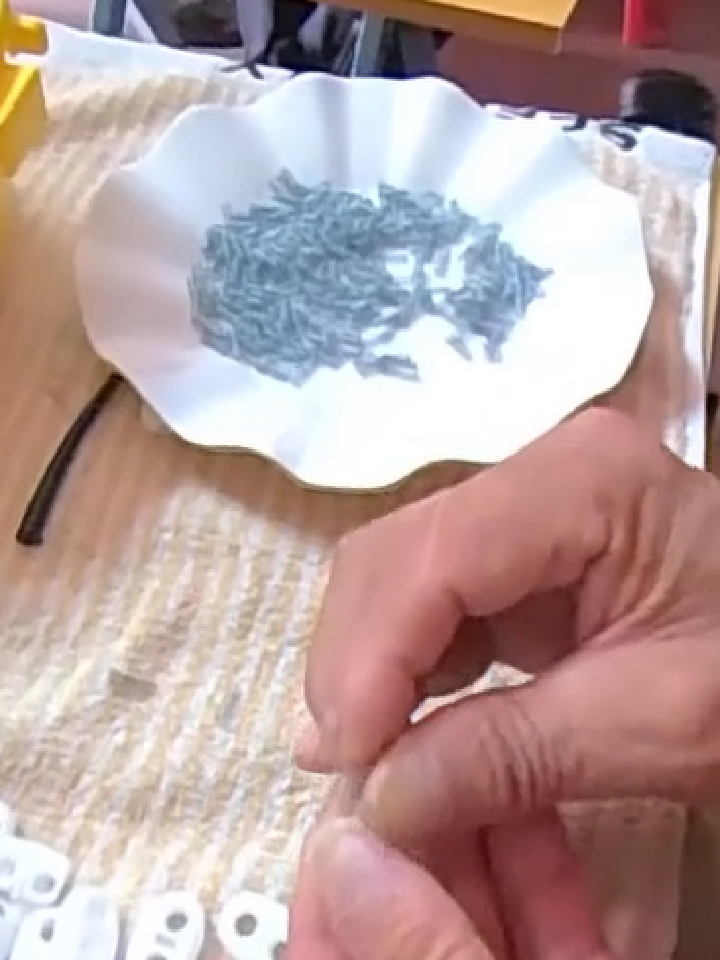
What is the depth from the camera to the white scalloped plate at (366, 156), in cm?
43.0
